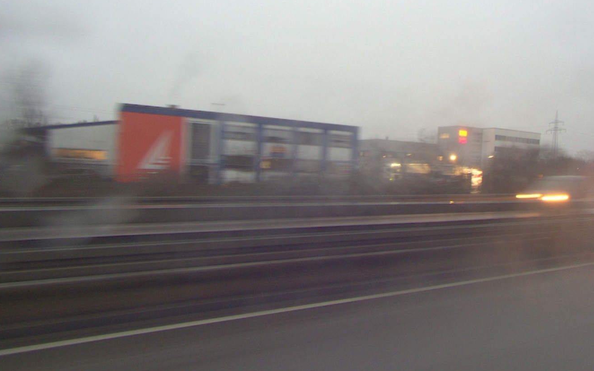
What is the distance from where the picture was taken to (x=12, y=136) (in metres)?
20.2

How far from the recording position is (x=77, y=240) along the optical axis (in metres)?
5.67

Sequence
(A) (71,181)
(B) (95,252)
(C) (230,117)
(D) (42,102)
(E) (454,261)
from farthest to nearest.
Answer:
(C) (230,117), (D) (42,102), (A) (71,181), (E) (454,261), (B) (95,252)

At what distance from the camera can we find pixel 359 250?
25.9ft

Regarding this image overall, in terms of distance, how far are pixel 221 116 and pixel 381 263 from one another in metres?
40.2

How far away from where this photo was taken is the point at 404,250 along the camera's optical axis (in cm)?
762

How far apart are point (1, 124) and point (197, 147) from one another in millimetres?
24256

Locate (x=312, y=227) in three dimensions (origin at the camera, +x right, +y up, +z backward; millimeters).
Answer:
(259, -665, -7303)

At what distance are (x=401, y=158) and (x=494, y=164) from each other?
4028cm

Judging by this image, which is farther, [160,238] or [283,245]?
[283,245]

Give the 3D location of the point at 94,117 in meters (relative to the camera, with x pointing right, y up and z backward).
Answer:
(-21.96, 7.16, -49.58)

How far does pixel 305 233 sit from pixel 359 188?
16771 mm

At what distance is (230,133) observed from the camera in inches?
1830

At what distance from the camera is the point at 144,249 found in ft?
17.9

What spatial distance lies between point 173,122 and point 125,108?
436cm

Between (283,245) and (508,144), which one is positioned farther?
(508,144)

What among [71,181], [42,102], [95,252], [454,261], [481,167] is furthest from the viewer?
[481,167]

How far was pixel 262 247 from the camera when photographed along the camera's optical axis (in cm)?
606

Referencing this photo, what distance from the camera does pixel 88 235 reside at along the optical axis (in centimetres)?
587

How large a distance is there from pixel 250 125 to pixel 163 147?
29.7ft

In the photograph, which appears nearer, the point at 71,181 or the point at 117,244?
the point at 117,244

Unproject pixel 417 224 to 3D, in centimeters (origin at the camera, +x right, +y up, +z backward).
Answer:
(219, -69, -793)

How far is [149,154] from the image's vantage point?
1698 inches
